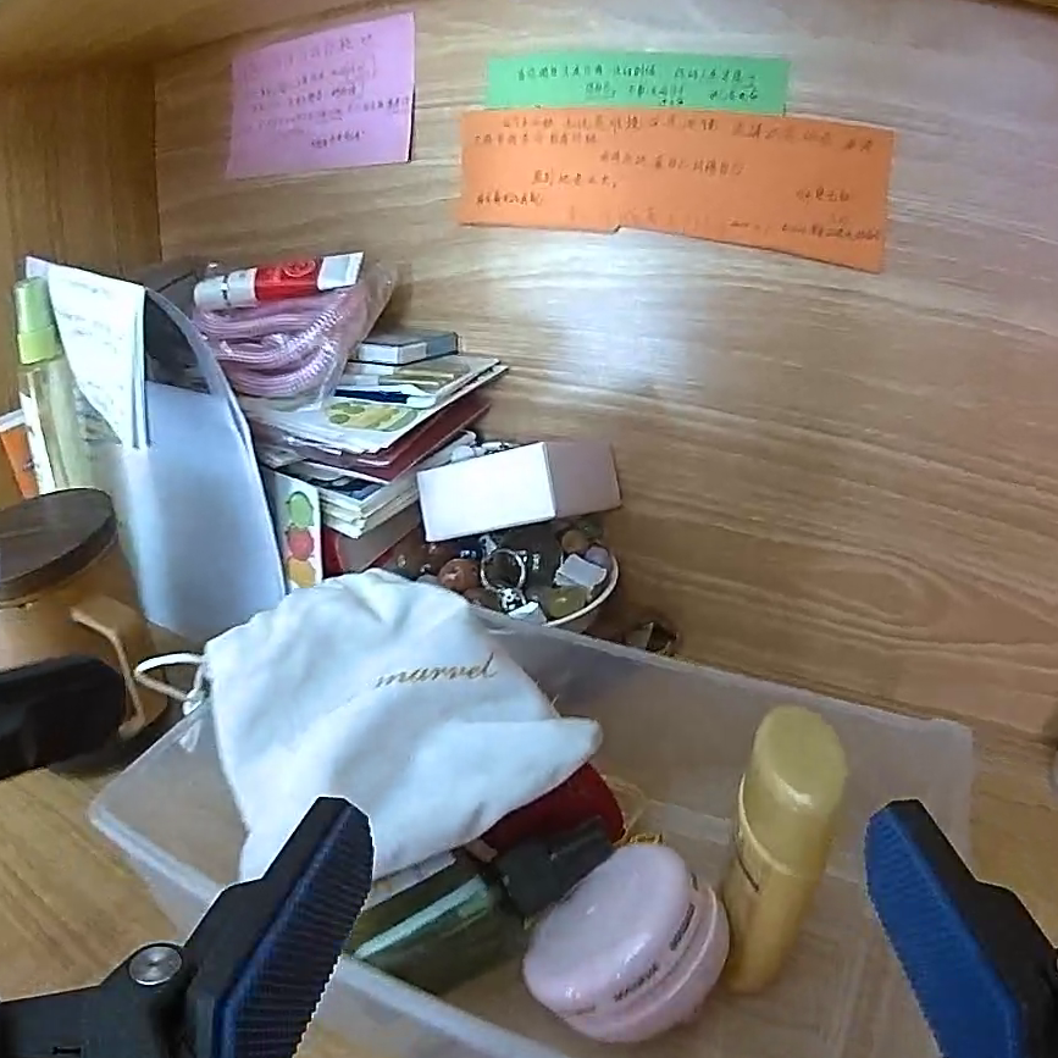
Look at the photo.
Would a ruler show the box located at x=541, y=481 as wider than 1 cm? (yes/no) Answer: Yes.
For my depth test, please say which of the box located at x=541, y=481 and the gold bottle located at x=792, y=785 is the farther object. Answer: The box.
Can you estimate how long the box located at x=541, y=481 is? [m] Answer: 0.094 m.
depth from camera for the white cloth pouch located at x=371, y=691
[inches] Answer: 7.9 in.
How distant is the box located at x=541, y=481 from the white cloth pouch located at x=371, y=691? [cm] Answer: 14.4 cm.
